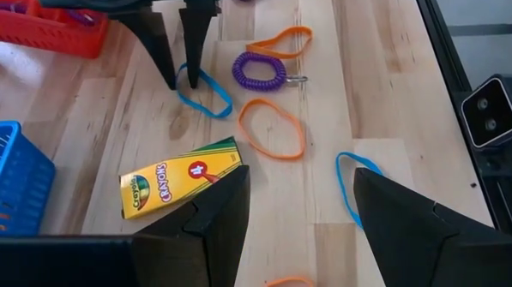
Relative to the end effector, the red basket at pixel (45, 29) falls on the left.
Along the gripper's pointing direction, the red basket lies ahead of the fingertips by 0.17 m.
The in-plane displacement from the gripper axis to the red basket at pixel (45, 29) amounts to 0.22 m to the left and 0.06 m up.
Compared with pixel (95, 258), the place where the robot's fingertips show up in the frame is higher.
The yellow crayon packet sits 0.14 m from the gripper's fingertips.
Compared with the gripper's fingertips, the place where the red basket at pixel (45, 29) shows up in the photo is higher.
